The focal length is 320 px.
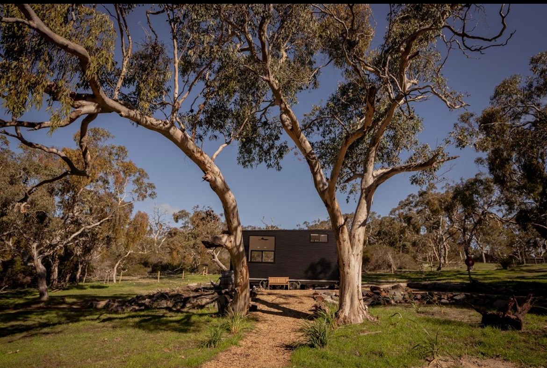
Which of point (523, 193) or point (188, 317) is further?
point (523, 193)

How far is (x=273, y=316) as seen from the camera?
9820 mm

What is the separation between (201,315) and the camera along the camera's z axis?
1064 cm

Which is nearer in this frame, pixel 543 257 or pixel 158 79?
pixel 158 79

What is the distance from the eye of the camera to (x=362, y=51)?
1004 cm

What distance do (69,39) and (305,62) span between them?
23.6 ft

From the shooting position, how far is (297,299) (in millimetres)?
12586

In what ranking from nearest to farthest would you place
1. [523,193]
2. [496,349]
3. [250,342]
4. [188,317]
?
[496,349]
[250,342]
[188,317]
[523,193]

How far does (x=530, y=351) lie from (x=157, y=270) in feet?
123

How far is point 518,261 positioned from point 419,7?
40380 mm

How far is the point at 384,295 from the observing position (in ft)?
39.7

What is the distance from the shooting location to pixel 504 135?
16156 millimetres

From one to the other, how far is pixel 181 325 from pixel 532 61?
18.8 meters

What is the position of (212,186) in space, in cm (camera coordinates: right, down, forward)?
(-167, 8, 879)

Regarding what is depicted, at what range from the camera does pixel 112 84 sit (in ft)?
28.8

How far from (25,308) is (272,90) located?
1485 cm

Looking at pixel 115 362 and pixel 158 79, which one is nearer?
pixel 115 362

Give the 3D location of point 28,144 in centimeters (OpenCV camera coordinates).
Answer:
(-469, -75, 615)

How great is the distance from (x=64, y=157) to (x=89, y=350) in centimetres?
436

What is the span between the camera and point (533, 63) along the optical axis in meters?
15.1

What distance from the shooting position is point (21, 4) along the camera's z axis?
4.80m

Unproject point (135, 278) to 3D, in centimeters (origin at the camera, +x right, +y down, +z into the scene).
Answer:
(-1399, 956, 3250)

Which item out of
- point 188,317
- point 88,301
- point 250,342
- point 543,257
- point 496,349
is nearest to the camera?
point 496,349
